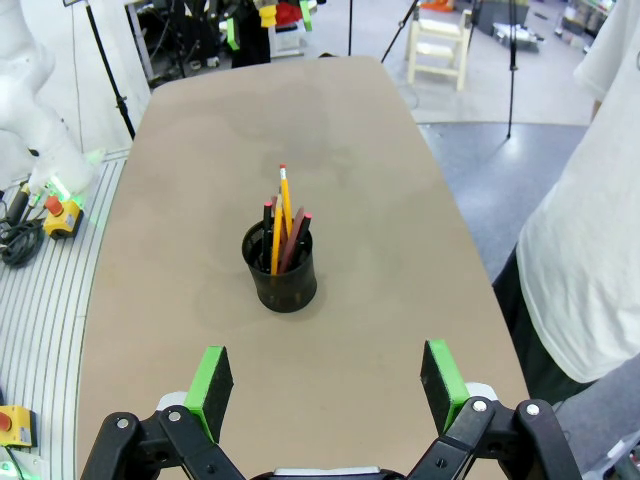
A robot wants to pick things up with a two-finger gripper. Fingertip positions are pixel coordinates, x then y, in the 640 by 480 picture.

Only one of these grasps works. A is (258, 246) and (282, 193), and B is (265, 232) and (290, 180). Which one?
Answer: B

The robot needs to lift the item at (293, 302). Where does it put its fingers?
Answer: [[253, 289], [320, 256]]

